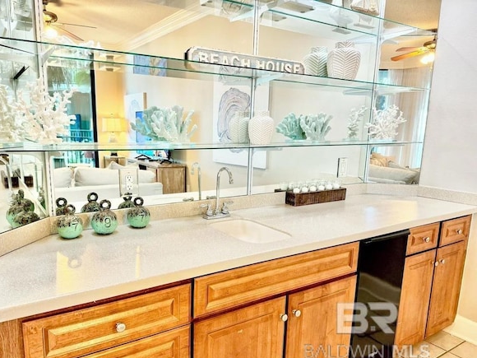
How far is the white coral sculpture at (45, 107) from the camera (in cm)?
147.9
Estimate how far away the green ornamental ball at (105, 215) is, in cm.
163.6
